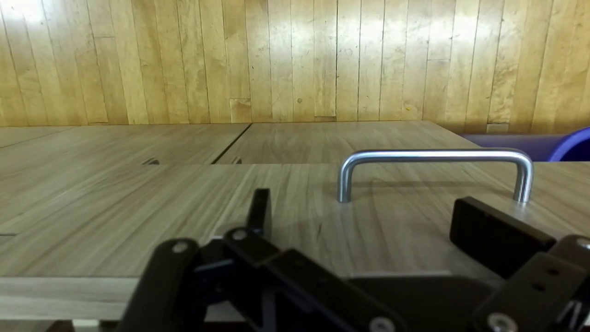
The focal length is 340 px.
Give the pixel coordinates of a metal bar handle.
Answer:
(433, 156)

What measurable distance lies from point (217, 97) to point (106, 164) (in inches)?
17.49

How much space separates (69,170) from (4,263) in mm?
407

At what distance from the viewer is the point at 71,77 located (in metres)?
0.92

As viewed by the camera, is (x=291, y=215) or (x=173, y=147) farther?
(x=173, y=147)

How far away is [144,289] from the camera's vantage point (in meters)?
0.09

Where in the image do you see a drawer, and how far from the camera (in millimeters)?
(138, 221), 177 millimeters

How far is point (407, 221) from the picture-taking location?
0.561 feet

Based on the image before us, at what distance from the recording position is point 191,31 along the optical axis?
2.852 feet

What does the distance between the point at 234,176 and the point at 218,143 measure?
412 mm

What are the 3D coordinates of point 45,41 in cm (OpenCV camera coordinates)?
(-66.9, -32.0, 89.2)

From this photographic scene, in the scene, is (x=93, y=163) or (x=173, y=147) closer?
(x=93, y=163)

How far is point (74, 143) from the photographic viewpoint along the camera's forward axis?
660 mm

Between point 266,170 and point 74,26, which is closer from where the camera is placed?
point 266,170

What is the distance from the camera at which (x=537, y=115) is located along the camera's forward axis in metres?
0.89

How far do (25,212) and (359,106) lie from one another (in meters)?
0.74

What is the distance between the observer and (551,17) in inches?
32.65

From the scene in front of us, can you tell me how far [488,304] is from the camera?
7.3 cm

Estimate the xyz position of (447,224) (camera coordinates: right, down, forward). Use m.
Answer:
(0.074, 0.031, 0.167)
